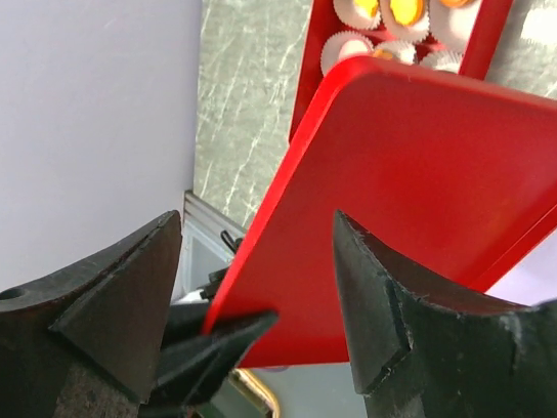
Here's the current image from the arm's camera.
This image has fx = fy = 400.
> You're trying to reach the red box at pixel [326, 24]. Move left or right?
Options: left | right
right
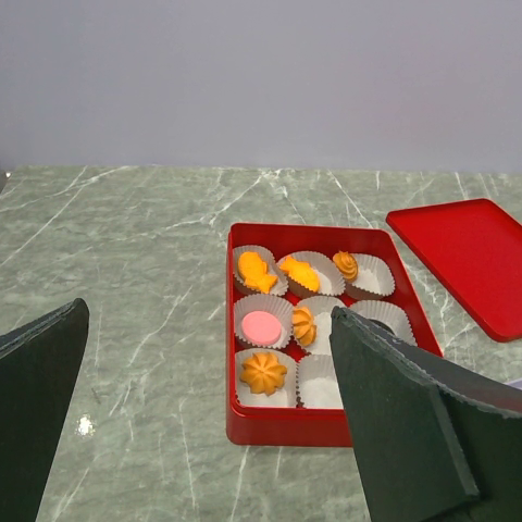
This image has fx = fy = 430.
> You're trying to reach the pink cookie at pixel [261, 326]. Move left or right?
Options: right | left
right
